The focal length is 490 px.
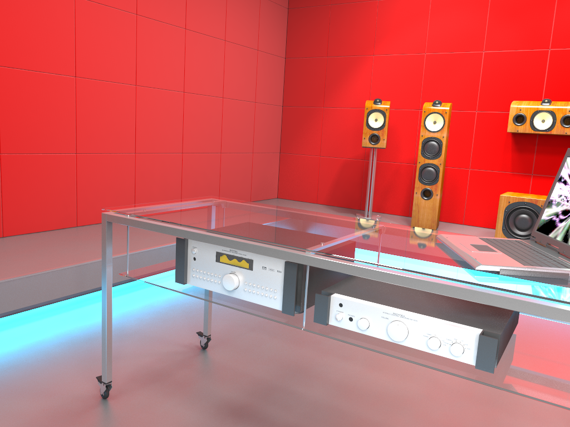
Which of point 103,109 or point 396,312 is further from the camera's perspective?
point 103,109

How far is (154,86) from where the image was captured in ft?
12.4

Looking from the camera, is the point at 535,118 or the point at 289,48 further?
the point at 289,48

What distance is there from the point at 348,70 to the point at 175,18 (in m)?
1.79

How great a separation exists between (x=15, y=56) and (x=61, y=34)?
0.34m

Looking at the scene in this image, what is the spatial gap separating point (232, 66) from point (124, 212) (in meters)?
3.25

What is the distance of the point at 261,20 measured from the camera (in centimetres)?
481

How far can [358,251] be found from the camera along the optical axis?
123 centimetres

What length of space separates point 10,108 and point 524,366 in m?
2.96

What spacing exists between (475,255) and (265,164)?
13.5 feet

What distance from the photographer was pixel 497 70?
13.6ft

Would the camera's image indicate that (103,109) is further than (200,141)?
No

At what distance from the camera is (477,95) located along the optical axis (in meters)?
4.25

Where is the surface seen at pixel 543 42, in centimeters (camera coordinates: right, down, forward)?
(206, -137, 395)

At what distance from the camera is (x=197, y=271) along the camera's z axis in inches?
58.4

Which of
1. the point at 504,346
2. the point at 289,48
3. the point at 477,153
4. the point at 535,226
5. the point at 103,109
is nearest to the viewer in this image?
the point at 504,346

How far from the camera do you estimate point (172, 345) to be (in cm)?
222

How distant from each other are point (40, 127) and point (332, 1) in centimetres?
311

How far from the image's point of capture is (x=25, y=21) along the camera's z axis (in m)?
2.91

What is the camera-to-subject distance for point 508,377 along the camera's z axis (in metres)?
1.06

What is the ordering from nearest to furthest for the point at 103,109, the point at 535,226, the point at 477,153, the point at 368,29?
the point at 535,226 → the point at 103,109 → the point at 477,153 → the point at 368,29

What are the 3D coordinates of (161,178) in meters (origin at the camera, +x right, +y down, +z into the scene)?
(-1.00, -0.28, 3.98)

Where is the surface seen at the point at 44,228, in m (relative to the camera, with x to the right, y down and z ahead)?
(-1.55, 0.10, 3.19)
